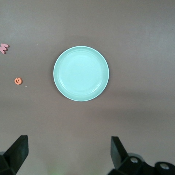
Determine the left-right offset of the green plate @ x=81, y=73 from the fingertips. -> right: 2 cm
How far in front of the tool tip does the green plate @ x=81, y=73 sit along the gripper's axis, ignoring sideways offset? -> 37 cm
